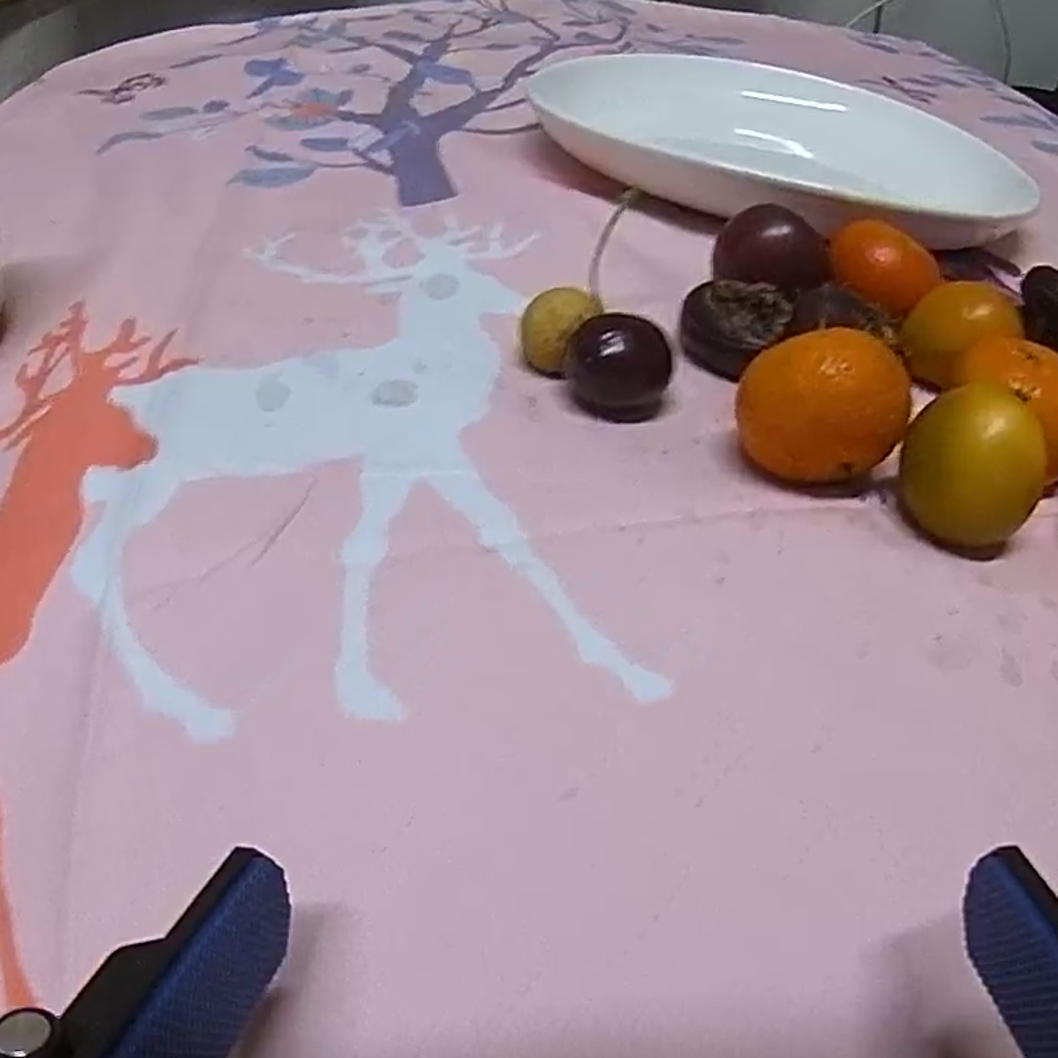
Vertical direction in the photo, the dark cherry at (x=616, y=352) to the white oval plate at (x=715, y=136): up.
The side of the image the small yellow fruit at (x=555, y=315) must move toward to reach the white oval plate at (x=715, y=136) is the right.
Given the location of the dark cherry at (x=616, y=352), the move that brings the small yellow fruit at (x=555, y=315) there in camera terms is 1.7 cm to the right, 1.6 cm down and 1.4 cm back.
the small yellow fruit at (x=555, y=315) is the destination; in depth from the camera, the white oval plate at (x=715, y=136) goes closer
